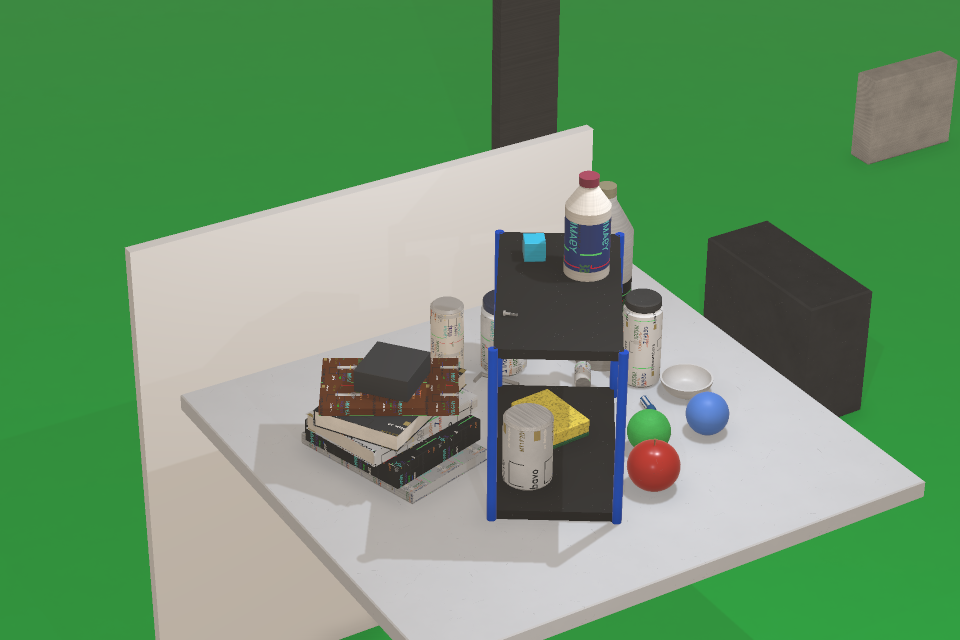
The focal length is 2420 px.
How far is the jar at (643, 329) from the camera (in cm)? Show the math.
Physical size ≈ 15.9 cm
Endpoints: (643, 288), (643, 387)
Size in the image = 387 − 288 = 99 px
Distance from the camera = focal length × physical size / size in the image = 2420 × 15.9 / 99 = 388.7 cm
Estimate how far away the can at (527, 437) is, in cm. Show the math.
Physical size ≈ 12.7 cm
Endpoints: (526, 490), (528, 403)
Size in the image = √((528 − 526)² + (490 − 403)²) = 87 px
Distance from the camera = focal length × physical size / size in the image = 2420 × 12.7 / 87 = 353.3 cm
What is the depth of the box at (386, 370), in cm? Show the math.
Physical size ≈ 10.1 cm
Endpoints: (358, 365), (425, 378)
Size in the image = √((425 − 358)² + (378 − 365)²) = 68 px
Distance from the camera = focal length × physical size / size in the image = 2420 × 10.1 / 68 = 359.4 cm
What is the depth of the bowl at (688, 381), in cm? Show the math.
Physical size ≈ 8.0 cm
Endpoints: (661, 381), (712, 381)
Size in the image = 712 − 661 = 51 px
Distance from the camera = focal length × physical size / size in the image = 2420 × 8.0 / 51 = 379.6 cm
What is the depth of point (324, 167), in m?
6.042
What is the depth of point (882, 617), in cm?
447.7
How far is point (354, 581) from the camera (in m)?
3.378
